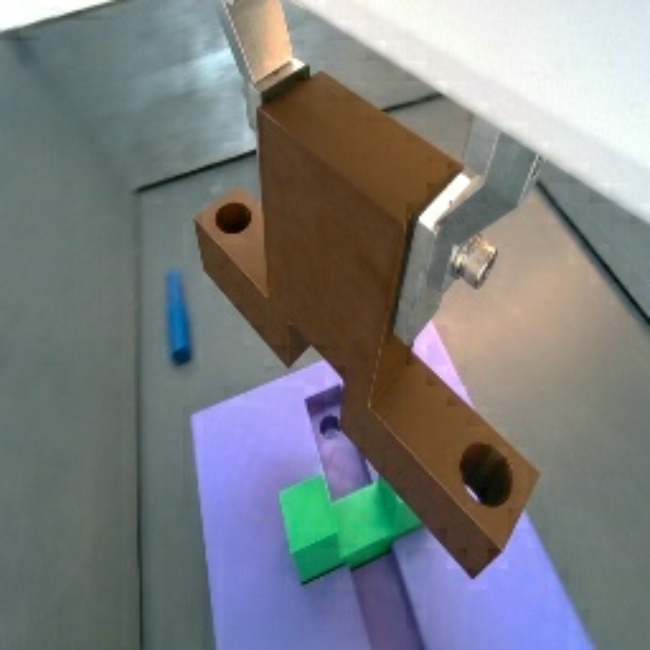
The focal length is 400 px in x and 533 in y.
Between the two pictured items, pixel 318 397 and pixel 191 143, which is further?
pixel 191 143

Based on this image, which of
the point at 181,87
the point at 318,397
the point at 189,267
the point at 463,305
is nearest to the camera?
the point at 318,397

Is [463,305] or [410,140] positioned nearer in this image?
[410,140]

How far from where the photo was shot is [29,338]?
1.200 ft

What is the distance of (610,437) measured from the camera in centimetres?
36.3

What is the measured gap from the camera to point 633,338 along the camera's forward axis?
1.342 ft

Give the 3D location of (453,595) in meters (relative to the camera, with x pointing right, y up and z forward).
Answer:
(0.092, -0.136, 0.268)

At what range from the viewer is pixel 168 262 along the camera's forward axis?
1.719ft

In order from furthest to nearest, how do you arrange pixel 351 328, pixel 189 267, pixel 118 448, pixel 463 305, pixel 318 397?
pixel 189 267 > pixel 463 305 > pixel 118 448 > pixel 318 397 > pixel 351 328

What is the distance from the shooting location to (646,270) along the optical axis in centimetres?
42.4

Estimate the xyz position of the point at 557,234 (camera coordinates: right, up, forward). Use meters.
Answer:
(0.296, 0.086, 0.487)

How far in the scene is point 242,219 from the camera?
0.241 metres

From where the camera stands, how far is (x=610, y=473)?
0.348 metres

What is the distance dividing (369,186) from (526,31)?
63 mm

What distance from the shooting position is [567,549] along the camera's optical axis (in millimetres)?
323

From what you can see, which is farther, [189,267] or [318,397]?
[189,267]

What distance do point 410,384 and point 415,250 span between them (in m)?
0.072

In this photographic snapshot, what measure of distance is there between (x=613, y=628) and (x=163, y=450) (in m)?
0.395

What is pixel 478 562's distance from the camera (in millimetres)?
161

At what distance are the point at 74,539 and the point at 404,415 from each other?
0.943 feet

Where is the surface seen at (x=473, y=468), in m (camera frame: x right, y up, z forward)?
(0.072, -0.048, 0.181)

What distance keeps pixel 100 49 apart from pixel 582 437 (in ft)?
2.295

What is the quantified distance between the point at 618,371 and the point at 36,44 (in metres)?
0.789
